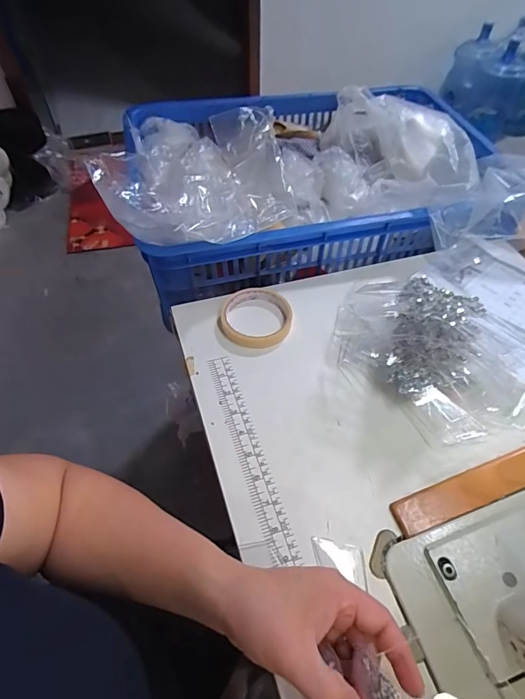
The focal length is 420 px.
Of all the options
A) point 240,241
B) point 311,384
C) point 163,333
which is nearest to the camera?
point 311,384

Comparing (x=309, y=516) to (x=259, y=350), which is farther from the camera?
(x=259, y=350)

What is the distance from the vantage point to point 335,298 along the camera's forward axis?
0.56 metres

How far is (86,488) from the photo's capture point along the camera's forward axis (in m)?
0.35

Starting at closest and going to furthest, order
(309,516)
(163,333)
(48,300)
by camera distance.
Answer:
(309,516)
(163,333)
(48,300)

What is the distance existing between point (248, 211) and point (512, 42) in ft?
7.80

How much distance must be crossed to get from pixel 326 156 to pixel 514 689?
2.324 feet

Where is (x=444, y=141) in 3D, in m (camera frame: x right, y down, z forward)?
(0.295, -0.338, 0.675)

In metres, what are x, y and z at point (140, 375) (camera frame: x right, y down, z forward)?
(-0.384, 0.082, 1.329)

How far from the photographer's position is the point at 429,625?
13.20 inches

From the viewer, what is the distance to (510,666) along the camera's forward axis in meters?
0.31

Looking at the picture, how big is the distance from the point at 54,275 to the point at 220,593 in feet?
5.43

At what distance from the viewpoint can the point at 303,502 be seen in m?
0.39

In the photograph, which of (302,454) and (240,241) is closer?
(302,454)

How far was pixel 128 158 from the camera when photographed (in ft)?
1.77

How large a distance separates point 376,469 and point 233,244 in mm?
317

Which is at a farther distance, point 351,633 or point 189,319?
point 189,319

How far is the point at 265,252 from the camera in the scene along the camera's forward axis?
1.926ft

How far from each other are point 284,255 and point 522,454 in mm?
384

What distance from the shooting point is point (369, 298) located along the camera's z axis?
0.54 meters

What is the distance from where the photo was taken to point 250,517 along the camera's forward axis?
0.39 m

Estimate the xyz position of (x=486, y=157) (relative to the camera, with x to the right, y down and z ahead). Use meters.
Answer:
(0.368, -0.316, 0.680)

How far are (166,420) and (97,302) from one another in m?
0.67
